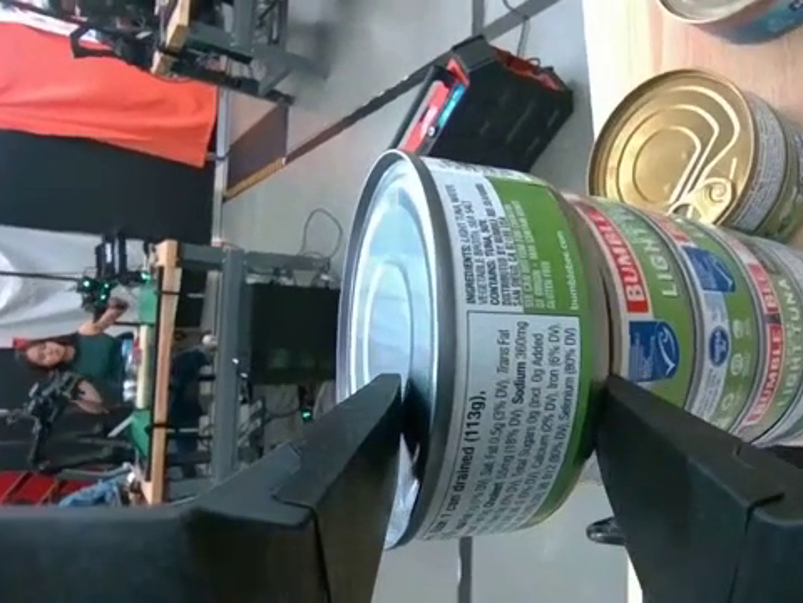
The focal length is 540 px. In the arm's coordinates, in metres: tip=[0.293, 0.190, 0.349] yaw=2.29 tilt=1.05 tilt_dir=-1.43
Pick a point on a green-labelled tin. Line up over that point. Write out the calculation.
Green-labelled tin: at (726, 317)
Going straight down, the gripper lands at: (797, 394)
Error right in the image ≈ 0.012 m, ignoring height (the point only appears left of the landing spot because of the viewpoint)
Error up in the image ≈ 0.020 m
Image right, in the arm's axes = (cos(yaw), sin(yaw)) = (cos(2.29), sin(2.29)) = (-0.659, 0.752)
Image up, in the arm's axes = (-sin(yaw), cos(yaw)) = (-0.752, -0.659)
Move = error right × image right + error up × image up = 0.012 × (-0.659, 0.752) + 0.020 × (-0.752, -0.659) = (-0.023, -0.004) m
New position = tip + move = (0.293, 0.190) + (-0.023, -0.004) = (0.270, 0.186) m
Length of the move = √((-0.023)² + (-0.004)²) = 0.023 m
Lined up before moving (within 0.02 m)? 0.023 ≥ 0.02, so no
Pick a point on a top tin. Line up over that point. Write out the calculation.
Top tin: at (675, 153)
Going straight down, the gripper lands at: (797, 394)
Error right in the image ≈ -0.047 m
Error up in the image ≈ 0.105 m
Image right, in the arm's axes = (cos(yaw), sin(yaw)) = (cos(2.29), sin(2.29)) = (-0.659, 0.752)
Image up, in the arm's axes = (-sin(yaw), cos(yaw)) = (-0.752, -0.659)
Move = error right × image right + error up × image up = -0.047 × (-0.659, 0.752) + 0.105 × (-0.752, -0.659) = (-0.048, -0.105) m
New position = tip + move = (0.293, 0.190) + (-0.048, -0.105) = (0.245, 0.085) m
Length of the move = √((-0.048)² + (-0.105)²) = 0.115 m
Lined up before moving (within 0.02 m)? 0.115 ≥ 0.02, so no
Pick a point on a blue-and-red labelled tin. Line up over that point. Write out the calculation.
Blue-and-red labelled tin: at (741, 27)
Going straight down, the gripper lands at: (797, 394)
Error right in the image ≈ -0.032 m
Error up in the image ≈ 0.174 m
Image right, in the arm's axes = (cos(yaw), sin(yaw)) = (cos(2.29), sin(2.29)) = (-0.659, 0.752)
Image up, in the arm's axes = (-sin(yaw), cos(yaw)) = (-0.752, -0.659)
Move = error right × image right + error up × image up = -0.032 × (-0.659, 0.752) + 0.174 × (-0.752, -0.659) = (-0.110, -0.139) m
New position = tip + move = (0.293, 0.190) + (-0.110, -0.139) = (0.183, 0.051) m
Length of the move = √((-0.110)² + (-0.139)²) = 0.177 m
Lined up before moving (within 0.02 m)? 0.177 ≥ 0.02, so no
